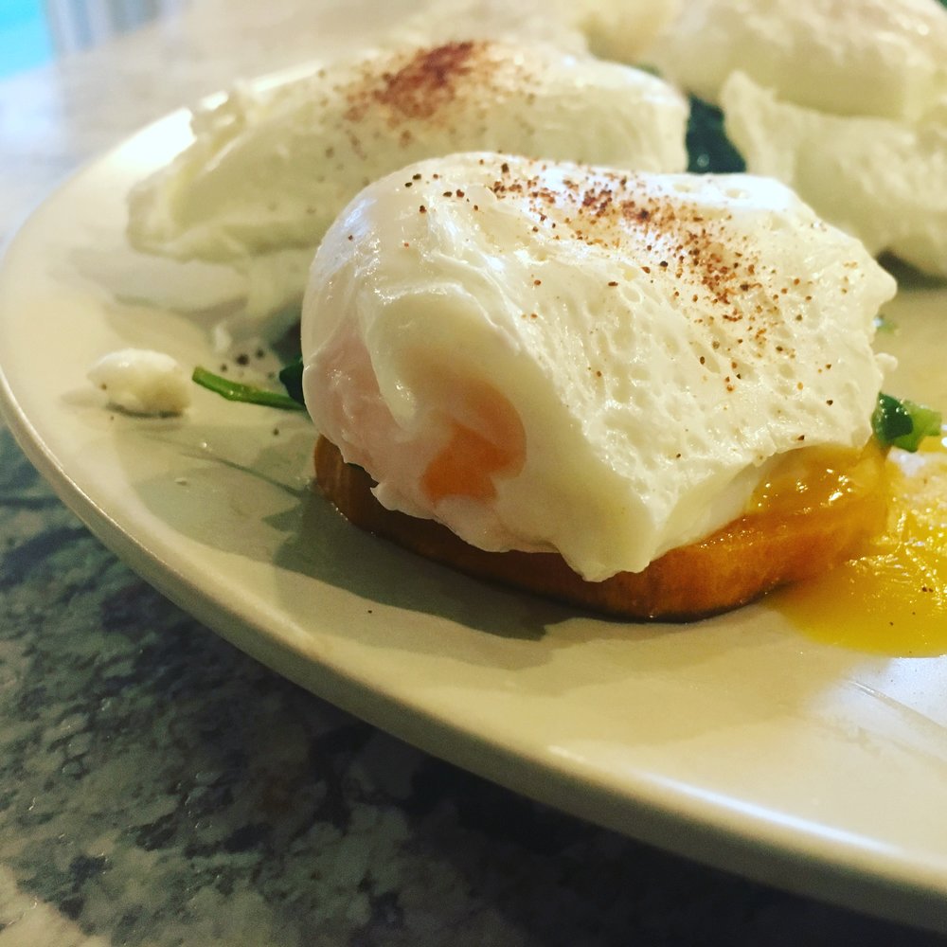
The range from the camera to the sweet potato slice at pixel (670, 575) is 0.175 m.
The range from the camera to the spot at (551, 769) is 0.145 m.
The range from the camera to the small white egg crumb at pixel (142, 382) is 0.204 m.
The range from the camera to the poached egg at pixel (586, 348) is 0.169 m.
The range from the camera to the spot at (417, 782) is 0.176 m.
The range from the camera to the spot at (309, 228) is 0.256 m.
